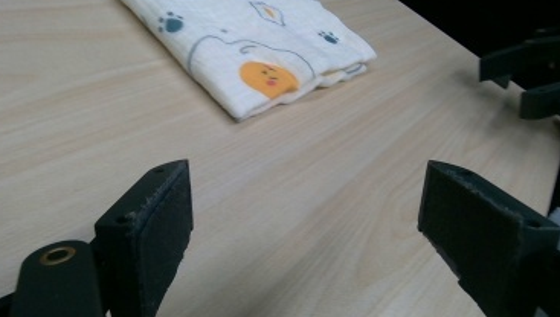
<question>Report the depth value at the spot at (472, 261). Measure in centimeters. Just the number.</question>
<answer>7.8</answer>
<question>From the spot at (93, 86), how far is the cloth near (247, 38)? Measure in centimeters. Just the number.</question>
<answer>9.6</answer>
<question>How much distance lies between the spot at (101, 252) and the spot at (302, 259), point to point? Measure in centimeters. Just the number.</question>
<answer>9.4</answer>
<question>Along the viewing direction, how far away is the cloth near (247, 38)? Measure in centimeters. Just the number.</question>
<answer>21.3</answer>
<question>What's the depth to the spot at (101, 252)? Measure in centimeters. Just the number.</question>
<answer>6.5</answer>
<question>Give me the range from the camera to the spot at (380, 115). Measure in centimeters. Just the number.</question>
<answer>23.7</answer>
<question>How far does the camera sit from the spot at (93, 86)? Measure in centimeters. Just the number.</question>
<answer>16.4</answer>
